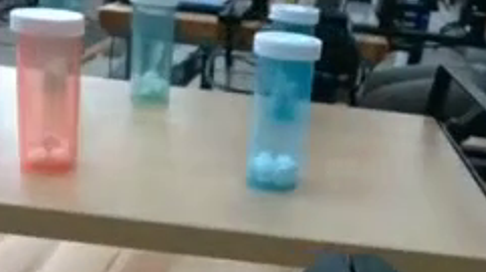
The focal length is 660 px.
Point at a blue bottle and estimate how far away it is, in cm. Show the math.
Position in the image: (287, 53)
Edges: (279, 191), (288, 32)
Span in pixels = √((288 - 279)² + (191 - 32)²) = 159 px
True span ≈ 6.5 cm
Depth = focal length · true span / span in pixels = 660 · 6.5 / 159 = 27.0 cm
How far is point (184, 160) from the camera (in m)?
0.291
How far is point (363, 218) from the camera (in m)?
0.253
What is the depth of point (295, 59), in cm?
25.4
